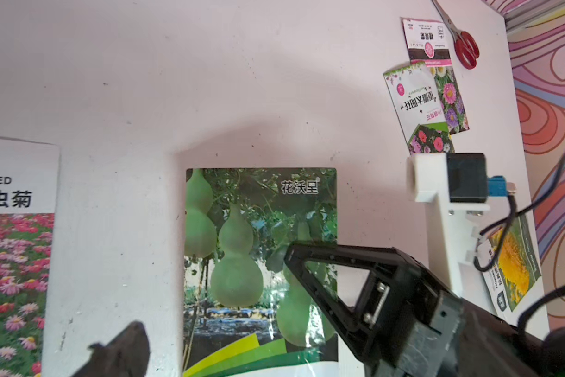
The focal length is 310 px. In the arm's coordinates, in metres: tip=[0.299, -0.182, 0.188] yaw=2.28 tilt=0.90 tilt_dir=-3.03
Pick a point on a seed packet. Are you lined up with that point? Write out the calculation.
Seed packet: pixel (260, 371)
Spot straight below the gripper: (165, 283)
Error right in the image ≈ 0.062 m
Error up in the image ≈ -0.057 m
Image right, in the arm's axes = (cos(yaw), sin(yaw)) = (cos(2.28), sin(2.28)) = (-0.651, 0.759)
Image up, in the arm's axes = (-sin(yaw), cos(yaw)) = (-0.759, -0.651)
Move = error right × image right + error up × image up = 0.062 × (-0.651, 0.759) + (-0.057) × (-0.759, -0.651) = (0.003, 0.084) m
Goal = tip + move = (0.299, -0.182) + (0.003, 0.084) = (0.302, -0.098) m
Distance to move = √(0.003² + 0.084²) = 0.084 m
Lined up (within 0.02 m)? 0.084 ≥ 0.02, so no
